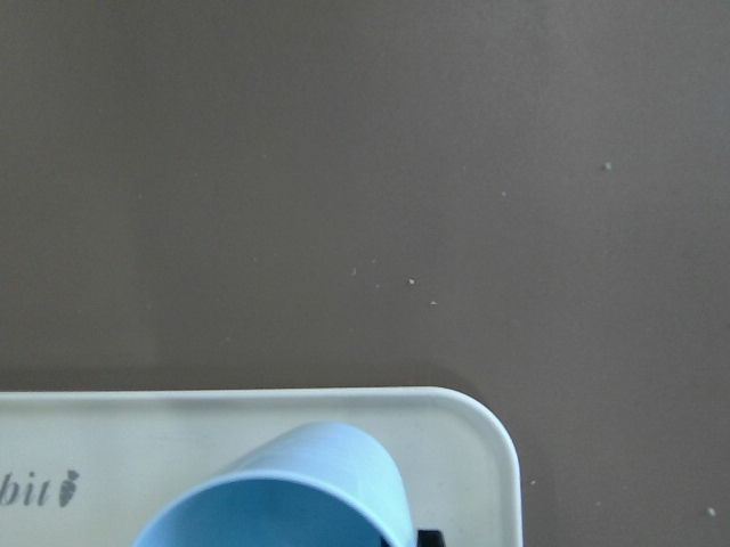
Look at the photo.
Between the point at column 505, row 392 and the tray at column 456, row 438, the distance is 2.8 cm.
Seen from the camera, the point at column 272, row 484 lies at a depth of 20.8 cm.
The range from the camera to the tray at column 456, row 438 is 22.1 cm.
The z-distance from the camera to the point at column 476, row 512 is 22.0 cm.
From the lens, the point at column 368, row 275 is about 22.9 cm away.
